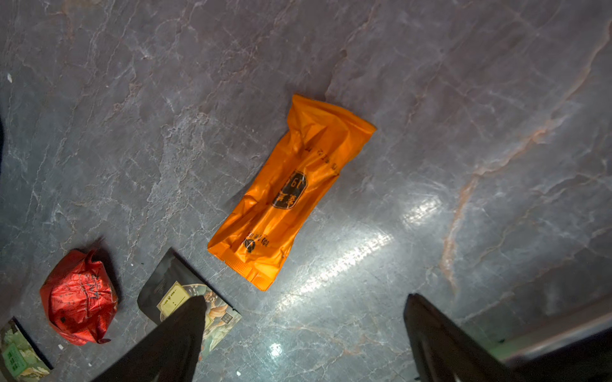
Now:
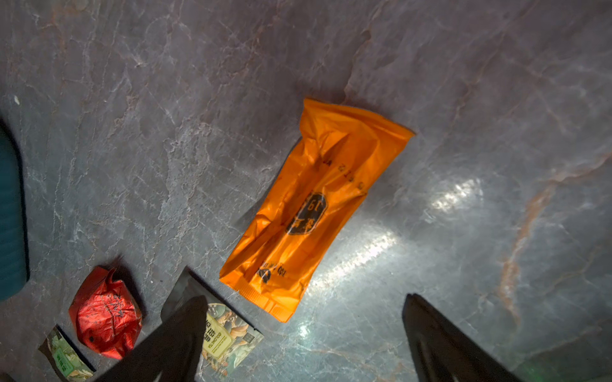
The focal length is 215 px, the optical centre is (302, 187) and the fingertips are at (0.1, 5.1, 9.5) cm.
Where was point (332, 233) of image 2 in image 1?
[310, 207]
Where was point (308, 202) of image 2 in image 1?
[292, 179]
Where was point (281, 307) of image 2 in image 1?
[263, 276]
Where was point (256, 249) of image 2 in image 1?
[242, 224]
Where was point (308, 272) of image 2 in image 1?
[288, 240]
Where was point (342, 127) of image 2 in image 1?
[321, 121]
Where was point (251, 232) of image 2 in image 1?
[239, 210]
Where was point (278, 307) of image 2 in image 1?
[260, 276]
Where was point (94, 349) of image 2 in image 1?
[65, 330]
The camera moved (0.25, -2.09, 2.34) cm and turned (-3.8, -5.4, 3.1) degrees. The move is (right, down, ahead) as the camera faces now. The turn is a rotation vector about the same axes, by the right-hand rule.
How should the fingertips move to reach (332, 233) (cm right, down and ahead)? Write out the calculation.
Same point in image 1: (310, 207)
Lens distortion: small
Without the rotation = (310, 207) rotated by (3.8, 5.4, -3.1) degrees = (331, 192)
Parallax in y = 192 - 233 = -41 px
Pixels from centre = 192 - 187 = 5 px
Depth = (focal length × move down - pixels from centre × move ahead) / parallax = (215 × (-2.09) - 5 × 2.34) / (-41) = (-449.35 - 11.7) / (-41) = -461.05 / (-41) = 11.2 cm
Right of the camera ≈ 1.6 cm
Down from the camera ≈ 2.2 cm
Offset = (right, down, depth) - fingertips = (1.6, 2.2, 11.2) - (0.1, 5.1, 9.5) = (1.5, -2.9, 1.7) cm
Between the fingers? no
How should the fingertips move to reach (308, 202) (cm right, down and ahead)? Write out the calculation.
Same point in image 1: (292, 179)
Lens distortion: small
Without the rotation = (292, 179) rotated by (3.8, 5.4, -3.1) degrees = (311, 165)
Parallax in y = 165 - 202 = -37 px
Pixels from centre = 165 - 187 = -22 px
Depth = (focal length × move down - pixels from centre × move ahead) / parallax = (215 × (-2.09) - (-22) × 2.34) / (-37) = (-449.35 - (-51.48)) / (-37) = -397.87 / (-37) = 10.8 cm
Right of the camera = (x - centre x) × depth / focal length = (308 - 302) × 10.8 / 215 = 0.3 cm
Down from the camera = (y - centre y) × depth / focal length = (202 - 187) × 10.8 / 215 = 0.8 cm
Offset = (right, down, depth) - fingertips = (0.3, 0.8, 10.8) - (0.1, 5.1, 9.5) = (0.2, -4.3, 1.3) cm
Between the fingers? no
